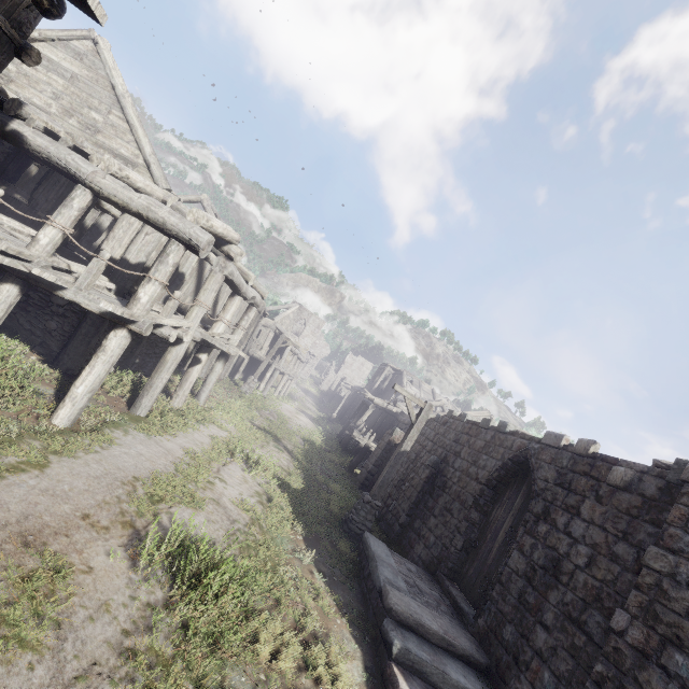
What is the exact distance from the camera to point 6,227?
8.26 m

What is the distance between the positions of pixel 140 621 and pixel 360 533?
25.2 ft

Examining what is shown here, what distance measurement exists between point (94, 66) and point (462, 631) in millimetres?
17717

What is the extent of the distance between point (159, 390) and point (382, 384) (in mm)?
42909

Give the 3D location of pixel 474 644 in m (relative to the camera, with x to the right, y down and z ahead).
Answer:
(2.64, 6.11, 7.02)

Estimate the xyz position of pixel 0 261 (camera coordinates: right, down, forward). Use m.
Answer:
(-6.42, -1.56, 6.43)

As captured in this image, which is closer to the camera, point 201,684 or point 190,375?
point 201,684

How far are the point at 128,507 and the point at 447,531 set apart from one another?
8627 millimetres

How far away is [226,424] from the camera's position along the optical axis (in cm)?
1276

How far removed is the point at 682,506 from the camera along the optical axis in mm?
5234

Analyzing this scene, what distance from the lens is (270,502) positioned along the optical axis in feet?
28.9

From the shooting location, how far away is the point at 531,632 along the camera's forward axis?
6.41 m

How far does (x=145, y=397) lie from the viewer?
9.15m

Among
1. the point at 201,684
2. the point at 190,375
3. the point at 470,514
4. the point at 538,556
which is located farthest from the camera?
the point at 190,375

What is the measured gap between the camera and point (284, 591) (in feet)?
20.3

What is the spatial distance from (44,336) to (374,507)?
10.5m

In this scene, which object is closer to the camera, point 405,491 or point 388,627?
point 388,627

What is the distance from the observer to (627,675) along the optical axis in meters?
4.65

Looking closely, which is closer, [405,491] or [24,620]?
[24,620]

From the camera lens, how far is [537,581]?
271 inches

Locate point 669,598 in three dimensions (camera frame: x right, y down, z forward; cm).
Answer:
(448, 350, 475)

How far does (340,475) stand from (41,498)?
14.4 metres

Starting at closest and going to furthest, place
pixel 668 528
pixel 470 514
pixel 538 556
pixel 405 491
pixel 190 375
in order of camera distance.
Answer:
pixel 668 528 → pixel 538 556 → pixel 470 514 → pixel 190 375 → pixel 405 491
